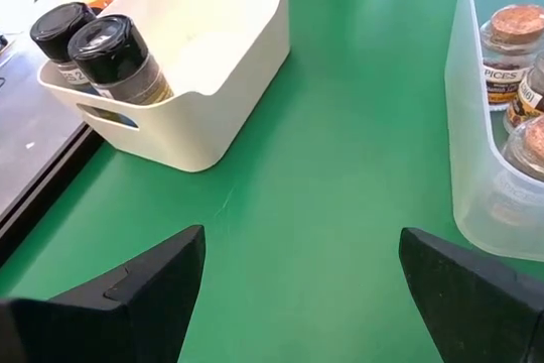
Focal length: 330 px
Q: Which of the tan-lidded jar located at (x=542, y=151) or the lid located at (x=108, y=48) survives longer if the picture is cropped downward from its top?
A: the tan-lidded jar
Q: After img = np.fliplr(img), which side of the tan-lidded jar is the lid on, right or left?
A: right
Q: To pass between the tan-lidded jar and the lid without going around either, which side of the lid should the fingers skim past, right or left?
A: right
